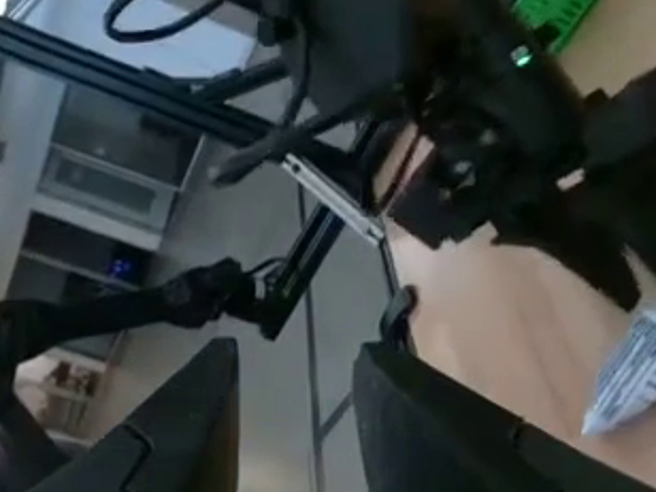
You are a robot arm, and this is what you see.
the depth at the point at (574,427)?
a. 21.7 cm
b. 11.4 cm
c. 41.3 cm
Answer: c
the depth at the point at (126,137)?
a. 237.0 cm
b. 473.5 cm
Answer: b
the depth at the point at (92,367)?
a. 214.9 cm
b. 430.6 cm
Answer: b
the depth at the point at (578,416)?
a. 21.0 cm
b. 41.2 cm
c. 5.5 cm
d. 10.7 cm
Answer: b
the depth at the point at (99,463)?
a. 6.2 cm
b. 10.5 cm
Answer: a
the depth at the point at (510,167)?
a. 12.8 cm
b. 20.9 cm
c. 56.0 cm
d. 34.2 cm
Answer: d
